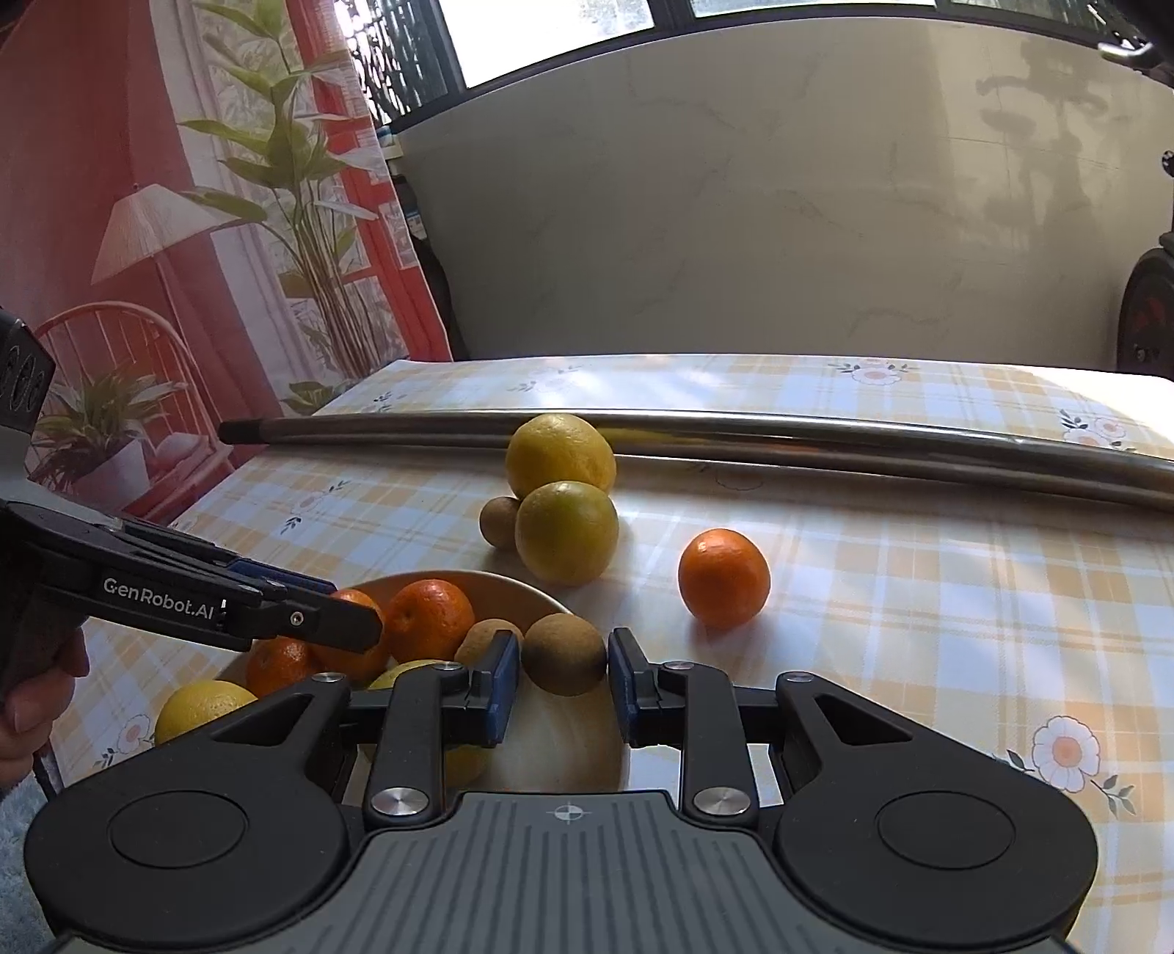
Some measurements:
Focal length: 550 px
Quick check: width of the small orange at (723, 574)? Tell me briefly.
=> 3.5 centimetres, roughly.
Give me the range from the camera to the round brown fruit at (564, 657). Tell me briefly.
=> The depth is 12.6 centimetres.
